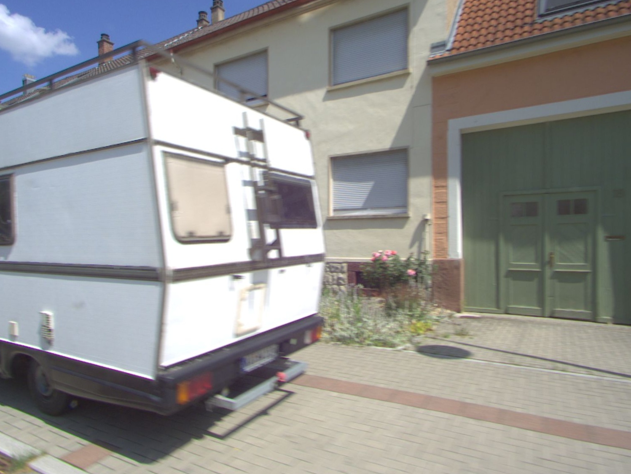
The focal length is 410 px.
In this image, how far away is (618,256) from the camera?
7256 mm

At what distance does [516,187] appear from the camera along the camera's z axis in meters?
7.99

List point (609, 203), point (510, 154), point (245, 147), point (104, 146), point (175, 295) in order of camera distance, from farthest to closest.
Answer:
1. point (510, 154)
2. point (609, 203)
3. point (245, 147)
4. point (104, 146)
5. point (175, 295)

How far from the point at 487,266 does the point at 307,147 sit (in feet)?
17.6

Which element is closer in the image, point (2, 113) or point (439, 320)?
point (2, 113)

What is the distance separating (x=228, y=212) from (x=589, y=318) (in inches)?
276

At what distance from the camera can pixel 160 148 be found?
2550 millimetres

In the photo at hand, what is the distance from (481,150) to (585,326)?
346 cm

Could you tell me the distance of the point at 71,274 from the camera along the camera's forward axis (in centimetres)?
289

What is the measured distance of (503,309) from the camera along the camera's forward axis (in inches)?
319

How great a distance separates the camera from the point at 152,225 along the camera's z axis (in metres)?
2.53

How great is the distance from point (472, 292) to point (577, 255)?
1844 mm

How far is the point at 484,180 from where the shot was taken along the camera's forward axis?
8.28 metres

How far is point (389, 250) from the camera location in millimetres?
8962

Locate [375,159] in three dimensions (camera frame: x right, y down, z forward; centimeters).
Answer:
(131, -162, 923)

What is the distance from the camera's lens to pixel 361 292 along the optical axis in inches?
311

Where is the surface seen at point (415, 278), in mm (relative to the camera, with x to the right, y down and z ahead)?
(1733, 692, 7328)

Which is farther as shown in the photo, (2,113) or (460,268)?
(460,268)

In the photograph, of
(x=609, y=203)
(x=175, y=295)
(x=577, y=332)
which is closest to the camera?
(x=175, y=295)

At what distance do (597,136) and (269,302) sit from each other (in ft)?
22.4

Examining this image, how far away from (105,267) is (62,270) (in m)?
0.46

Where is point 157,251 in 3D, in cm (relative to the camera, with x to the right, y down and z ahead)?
(-97, 9, 249)

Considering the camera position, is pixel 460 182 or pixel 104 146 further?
pixel 460 182
